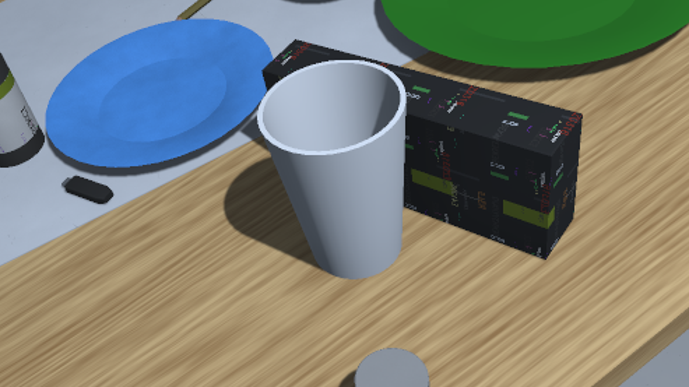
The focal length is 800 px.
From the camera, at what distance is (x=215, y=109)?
0.630 metres

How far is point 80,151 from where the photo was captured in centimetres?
60.1

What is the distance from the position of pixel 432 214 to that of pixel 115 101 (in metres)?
0.299

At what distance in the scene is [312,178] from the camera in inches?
16.67

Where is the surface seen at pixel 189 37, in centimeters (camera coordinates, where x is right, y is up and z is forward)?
(-13.7, 13.8, 69.9)

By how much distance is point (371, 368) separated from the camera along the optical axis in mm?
407

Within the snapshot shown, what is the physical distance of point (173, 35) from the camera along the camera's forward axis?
704mm

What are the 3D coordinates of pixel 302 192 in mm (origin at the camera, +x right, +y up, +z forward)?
(-23, 1, 439)

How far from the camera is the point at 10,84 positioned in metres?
0.593

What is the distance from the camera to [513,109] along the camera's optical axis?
18.03 inches

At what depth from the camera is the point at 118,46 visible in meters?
0.701

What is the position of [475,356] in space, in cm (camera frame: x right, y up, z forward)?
(7.1, -8.9, 44.5)

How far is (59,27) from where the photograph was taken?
77.2cm
